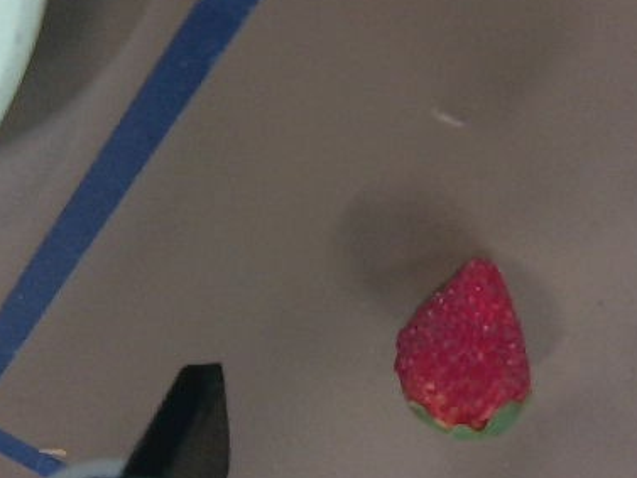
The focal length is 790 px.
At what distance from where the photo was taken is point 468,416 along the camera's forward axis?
170 mm

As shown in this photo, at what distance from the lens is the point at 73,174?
0.187 metres

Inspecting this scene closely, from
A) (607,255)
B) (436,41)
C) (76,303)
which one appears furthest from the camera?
(76,303)

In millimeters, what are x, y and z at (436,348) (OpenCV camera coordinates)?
(26, 24, 171)

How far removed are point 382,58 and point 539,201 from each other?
0.047 metres

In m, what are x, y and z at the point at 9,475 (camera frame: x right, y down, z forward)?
(-0.092, 0.071, 0.254)

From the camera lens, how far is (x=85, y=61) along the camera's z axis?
0.170m

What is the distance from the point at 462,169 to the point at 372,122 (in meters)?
0.022

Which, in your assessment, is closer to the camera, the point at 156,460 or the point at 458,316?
the point at 156,460

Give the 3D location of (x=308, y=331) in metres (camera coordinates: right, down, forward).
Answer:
(-0.002, 0.023, 0.203)

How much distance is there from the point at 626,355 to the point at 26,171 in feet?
0.488

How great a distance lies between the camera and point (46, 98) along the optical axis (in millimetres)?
177

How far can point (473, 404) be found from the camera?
0.169m

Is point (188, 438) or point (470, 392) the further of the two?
point (470, 392)

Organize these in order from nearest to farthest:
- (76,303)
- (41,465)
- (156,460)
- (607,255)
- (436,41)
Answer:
(156,460), (436,41), (607,255), (76,303), (41,465)

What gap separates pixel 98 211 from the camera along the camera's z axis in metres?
0.192

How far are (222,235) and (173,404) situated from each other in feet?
0.211

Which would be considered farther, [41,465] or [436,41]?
[41,465]

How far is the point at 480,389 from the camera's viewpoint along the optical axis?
167 mm

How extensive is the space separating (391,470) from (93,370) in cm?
8.6

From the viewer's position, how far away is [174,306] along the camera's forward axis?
0.205m

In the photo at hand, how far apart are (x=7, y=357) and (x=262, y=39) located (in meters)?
0.120

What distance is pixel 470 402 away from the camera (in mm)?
169
